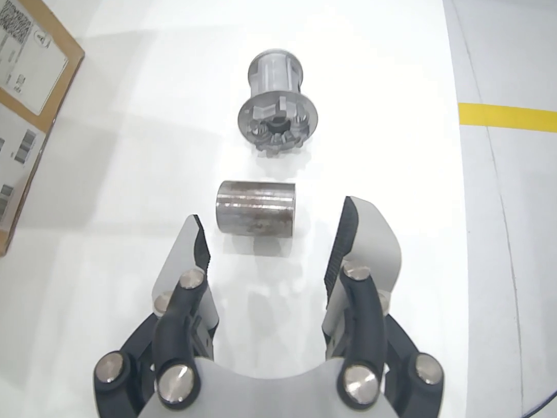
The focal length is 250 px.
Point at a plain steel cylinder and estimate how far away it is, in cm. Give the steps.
Location: (247, 209)
Edges: (216, 207), (294, 210)
Apparent size = √((294 - 216)² + (210 - 207)²) = 78 px
Actual size ≈ 4.9 cm
Distance = focal length × actual size / apparent size = 250 × 4.9 / 78 = 15.7 cm
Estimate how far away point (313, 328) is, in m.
0.170
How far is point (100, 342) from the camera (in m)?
0.180
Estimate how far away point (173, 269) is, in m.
0.092
